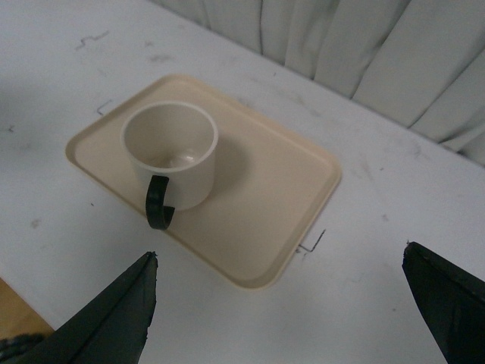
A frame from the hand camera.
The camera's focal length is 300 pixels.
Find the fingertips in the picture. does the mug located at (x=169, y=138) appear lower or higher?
Higher
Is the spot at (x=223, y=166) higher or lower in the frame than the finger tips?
Higher
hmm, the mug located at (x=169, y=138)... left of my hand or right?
Left
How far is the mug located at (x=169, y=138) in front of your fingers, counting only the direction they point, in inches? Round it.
About 11 inches
